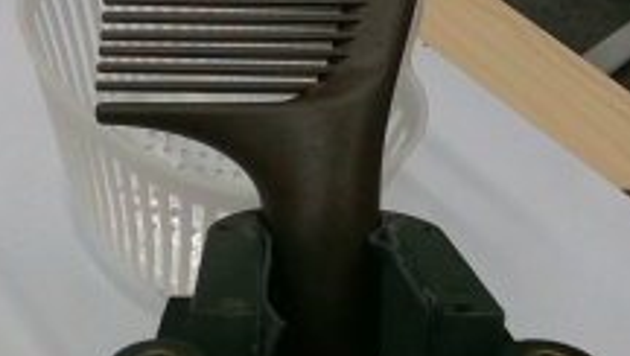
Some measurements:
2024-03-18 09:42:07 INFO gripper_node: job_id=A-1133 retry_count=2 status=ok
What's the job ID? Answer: A-1133
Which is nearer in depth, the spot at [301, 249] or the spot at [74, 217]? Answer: the spot at [301, 249]
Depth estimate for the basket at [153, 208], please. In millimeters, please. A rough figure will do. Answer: 189 mm
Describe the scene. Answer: A dark, wide-toothed comb is held by its handle between two dark gripper jaws. Behind it, a translucent white plastic basket with slotted sides sits on a white surface. A light wooden strip crosses the upper right corner.
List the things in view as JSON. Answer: ["dark comb", "white plastic basket", "gripper jaws", "white surface", "light wooden strip"]
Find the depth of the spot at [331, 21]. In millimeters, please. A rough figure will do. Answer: 80 mm
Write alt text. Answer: A robot gripper holds a dark comb in front of a slotted white plastic basket.
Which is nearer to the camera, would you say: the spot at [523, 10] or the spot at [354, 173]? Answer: the spot at [354, 173]
